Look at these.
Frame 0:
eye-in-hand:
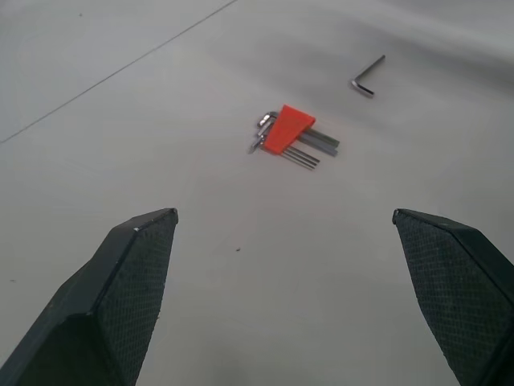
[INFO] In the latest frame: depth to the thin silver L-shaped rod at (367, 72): 309mm
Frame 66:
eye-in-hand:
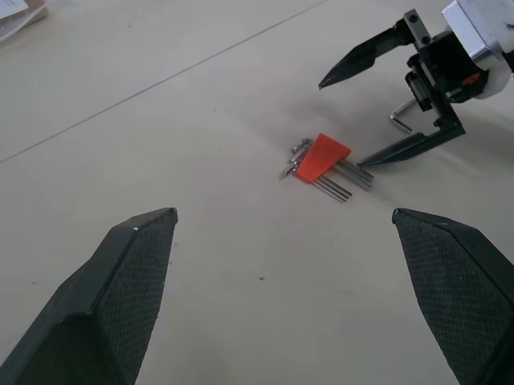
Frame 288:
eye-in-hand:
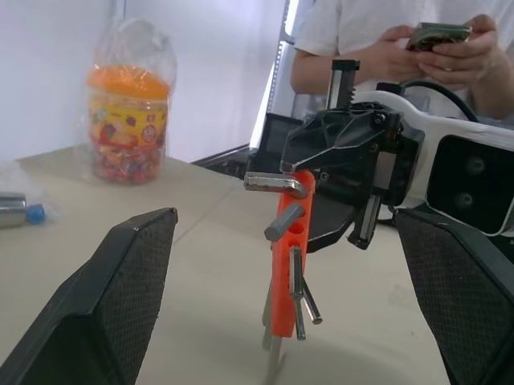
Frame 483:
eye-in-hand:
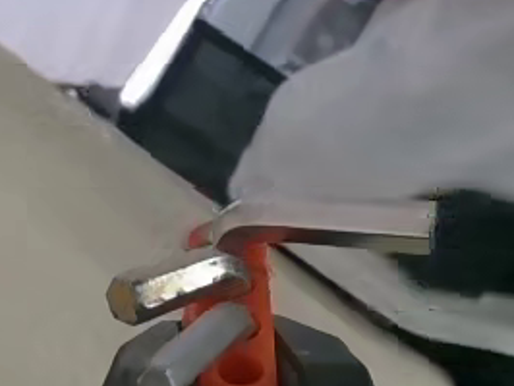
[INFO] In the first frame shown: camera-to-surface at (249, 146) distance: 252mm
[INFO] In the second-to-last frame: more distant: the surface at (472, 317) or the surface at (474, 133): the surface at (474, 133)
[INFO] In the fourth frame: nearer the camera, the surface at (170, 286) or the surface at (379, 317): the surface at (170, 286)
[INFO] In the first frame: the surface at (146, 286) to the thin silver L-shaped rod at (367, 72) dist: 304mm
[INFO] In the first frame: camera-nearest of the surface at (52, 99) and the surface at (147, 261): the surface at (147, 261)
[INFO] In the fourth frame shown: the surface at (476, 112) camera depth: 669mm
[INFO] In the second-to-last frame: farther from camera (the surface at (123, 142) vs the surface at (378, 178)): the surface at (123, 142)
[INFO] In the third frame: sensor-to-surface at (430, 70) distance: 525mm
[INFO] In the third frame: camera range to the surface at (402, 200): 176mm
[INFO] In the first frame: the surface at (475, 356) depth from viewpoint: 66mm
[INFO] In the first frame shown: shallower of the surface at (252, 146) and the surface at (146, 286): the surface at (146, 286)
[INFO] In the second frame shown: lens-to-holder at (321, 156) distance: 256mm
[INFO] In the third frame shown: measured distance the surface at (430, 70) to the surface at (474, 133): 453mm
